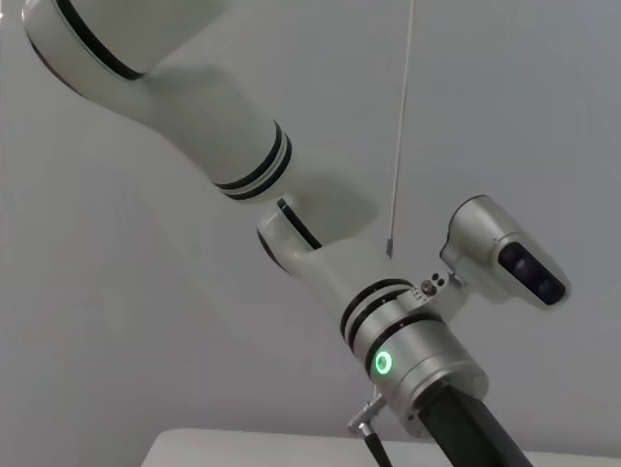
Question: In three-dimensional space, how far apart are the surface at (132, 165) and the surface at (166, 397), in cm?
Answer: 23.3 cm

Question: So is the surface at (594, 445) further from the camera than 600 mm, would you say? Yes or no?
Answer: Yes

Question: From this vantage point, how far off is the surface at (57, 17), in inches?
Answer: 17.2 in

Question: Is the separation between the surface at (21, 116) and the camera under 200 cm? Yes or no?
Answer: Yes

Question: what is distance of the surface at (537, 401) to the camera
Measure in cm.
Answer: 79.8 cm

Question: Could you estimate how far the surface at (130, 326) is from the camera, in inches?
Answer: 30.8 in

